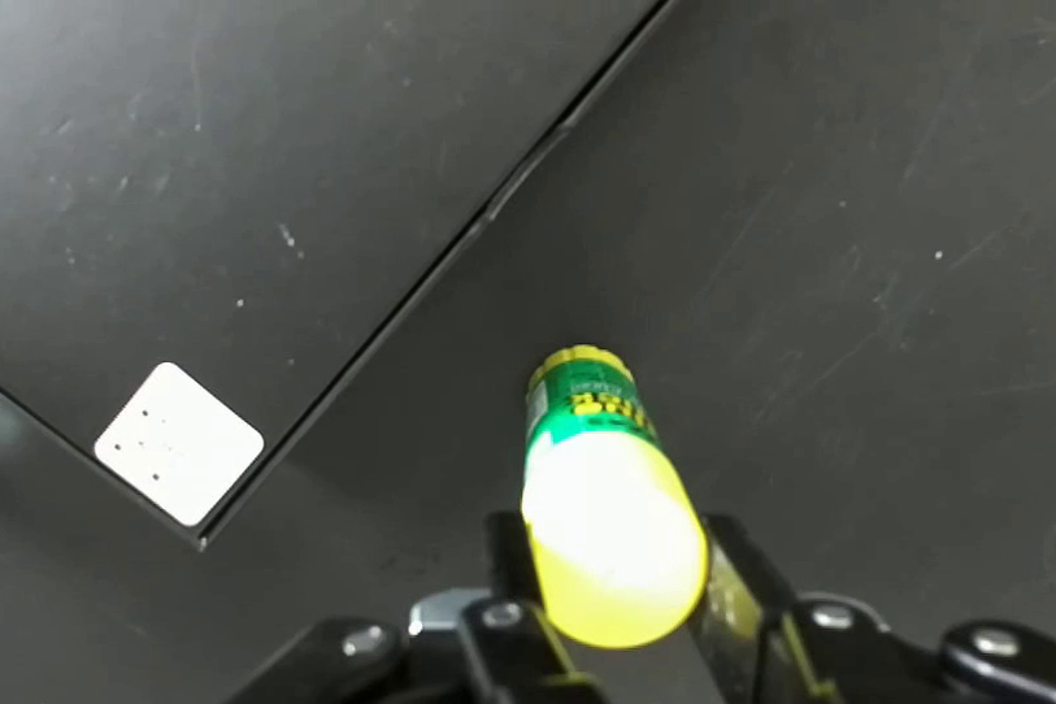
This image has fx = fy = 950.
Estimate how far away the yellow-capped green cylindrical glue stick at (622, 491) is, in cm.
16.1
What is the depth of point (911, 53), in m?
0.237
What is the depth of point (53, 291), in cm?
18.1
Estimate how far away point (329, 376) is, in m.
0.186
